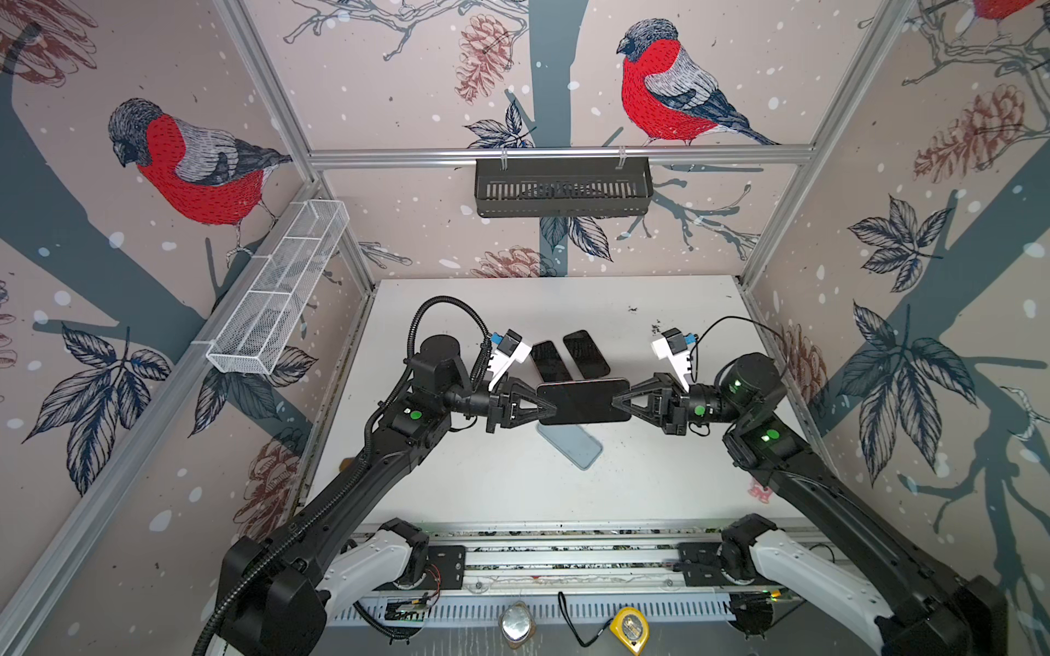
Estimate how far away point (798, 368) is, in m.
1.039
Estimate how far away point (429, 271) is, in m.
1.262
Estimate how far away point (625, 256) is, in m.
1.218
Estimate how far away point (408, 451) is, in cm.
52.4
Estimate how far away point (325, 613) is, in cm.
43.7
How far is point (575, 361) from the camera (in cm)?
105.0
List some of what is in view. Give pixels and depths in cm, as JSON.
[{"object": "yellow tape measure", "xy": [629, 626], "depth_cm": 67.1}, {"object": "white mesh tray", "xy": [257, 331], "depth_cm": 72.6}, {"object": "silver round object", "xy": [517, 622], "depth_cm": 60.3}, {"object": "black cable", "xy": [563, 606], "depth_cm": 70.7}, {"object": "black wire basket", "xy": [569, 187], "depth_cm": 107.9}]
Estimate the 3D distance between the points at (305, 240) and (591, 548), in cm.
89.5
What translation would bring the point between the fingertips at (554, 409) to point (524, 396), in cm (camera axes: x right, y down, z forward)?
-4.8, -2.4, -2.1
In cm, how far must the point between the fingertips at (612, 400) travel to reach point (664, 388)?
8.1
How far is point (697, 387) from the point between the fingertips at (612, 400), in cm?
12.9
